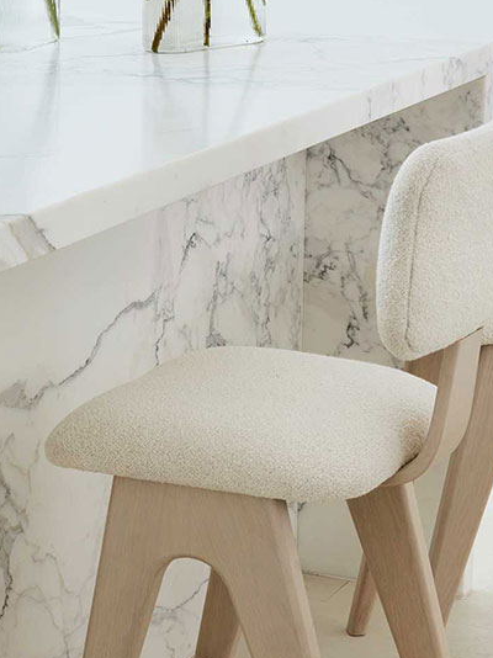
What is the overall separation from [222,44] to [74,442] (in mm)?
822

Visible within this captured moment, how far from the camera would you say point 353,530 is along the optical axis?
270cm

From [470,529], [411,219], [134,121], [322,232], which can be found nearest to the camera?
[411,219]

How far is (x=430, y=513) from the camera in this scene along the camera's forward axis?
260cm

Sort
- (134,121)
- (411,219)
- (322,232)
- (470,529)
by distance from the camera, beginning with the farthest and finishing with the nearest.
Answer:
(322,232)
(470,529)
(134,121)
(411,219)

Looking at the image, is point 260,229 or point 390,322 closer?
point 390,322

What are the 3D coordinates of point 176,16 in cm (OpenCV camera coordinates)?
(-9, -42, 219)

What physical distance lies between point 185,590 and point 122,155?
3.19 ft

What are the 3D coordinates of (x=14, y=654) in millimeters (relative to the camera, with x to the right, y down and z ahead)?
(-274, 384, 1991)

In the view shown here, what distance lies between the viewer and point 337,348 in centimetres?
263

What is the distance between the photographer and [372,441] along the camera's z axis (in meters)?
1.62

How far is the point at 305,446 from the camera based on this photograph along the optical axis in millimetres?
1573

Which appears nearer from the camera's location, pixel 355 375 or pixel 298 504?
pixel 355 375

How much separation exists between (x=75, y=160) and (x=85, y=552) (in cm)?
69

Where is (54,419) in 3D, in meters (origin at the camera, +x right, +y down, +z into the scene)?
(-0.23, 0.11, 2.00)

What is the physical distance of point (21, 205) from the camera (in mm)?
1419

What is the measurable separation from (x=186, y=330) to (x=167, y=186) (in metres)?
0.71

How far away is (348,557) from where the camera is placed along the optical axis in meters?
2.71

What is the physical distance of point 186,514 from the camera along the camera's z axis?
1.62 meters

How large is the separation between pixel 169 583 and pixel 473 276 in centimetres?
93

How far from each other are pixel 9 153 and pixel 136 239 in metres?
0.52

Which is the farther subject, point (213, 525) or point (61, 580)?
point (61, 580)

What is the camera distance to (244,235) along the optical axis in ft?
7.96
